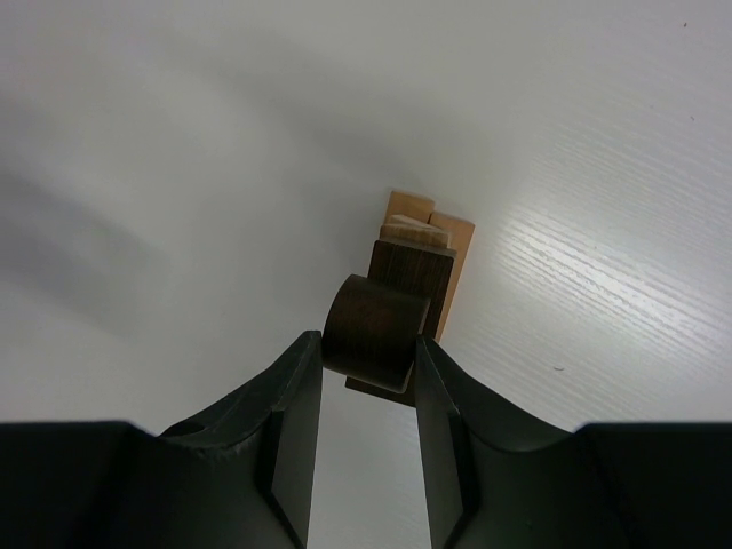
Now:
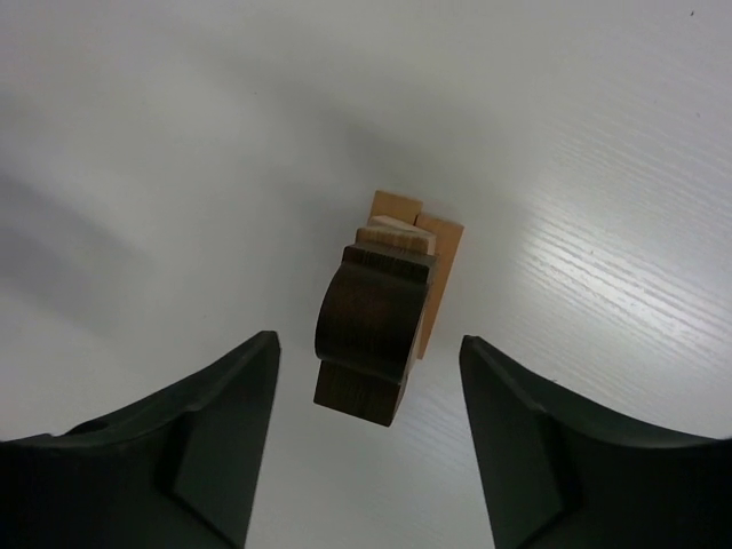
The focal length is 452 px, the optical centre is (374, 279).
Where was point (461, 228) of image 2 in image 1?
[472, 226]
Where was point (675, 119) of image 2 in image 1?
[671, 122]
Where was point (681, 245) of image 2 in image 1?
[678, 239]
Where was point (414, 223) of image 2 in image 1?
[428, 222]
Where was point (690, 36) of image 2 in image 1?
[683, 44]
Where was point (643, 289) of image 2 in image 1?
[643, 282]
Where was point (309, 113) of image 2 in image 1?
[325, 119]
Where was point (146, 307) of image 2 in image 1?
[167, 305]
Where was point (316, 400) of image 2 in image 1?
[345, 385]
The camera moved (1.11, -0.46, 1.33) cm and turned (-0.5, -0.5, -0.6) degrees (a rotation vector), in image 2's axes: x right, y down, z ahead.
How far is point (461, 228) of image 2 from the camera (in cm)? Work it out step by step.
Match in image 1: (472, 226)
Lens distortion: small
Corrected for the turn = (472, 226) rotated by (0.5, 0.5, 0.6) degrees = (477, 223)
Disparity in x = 477 - 461 = 16 px
Pixels from centre = 477 - 374 = 103 px
Depth = (focal length · move right - pixels from centre · move ahead) / disparity = (452 · 1.11 - 103 · 1.33) / 16 = (501.72 - 136.99) / 16 = 364.73 / 16 = 22.8 cm
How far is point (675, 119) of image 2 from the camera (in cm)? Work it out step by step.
Match in image 1: (671, 122)
Lens distortion: small
Corrected for the turn = (671, 122) rotated by (0.5, 0.5, 0.6) degrees = (679, 120)
Disparity in x = 679 - 675 = 4 px, too small to triangulate
Estimated depth ≈ 21.3 cm
